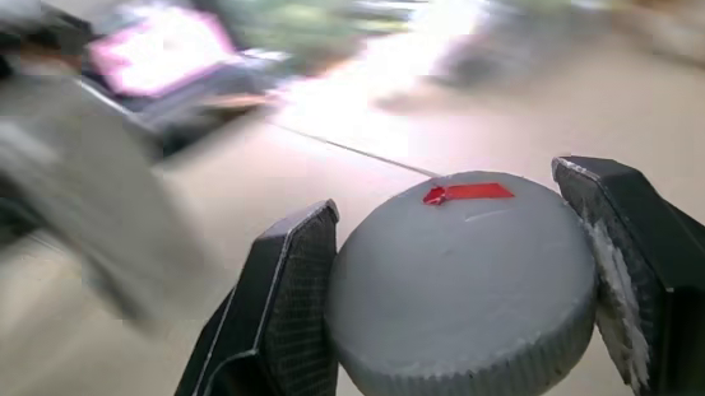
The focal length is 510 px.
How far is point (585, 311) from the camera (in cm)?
7.2
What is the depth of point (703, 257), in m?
0.061
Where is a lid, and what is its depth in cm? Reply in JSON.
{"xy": [462, 298], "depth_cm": 7.6}
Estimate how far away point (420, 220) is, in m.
0.093
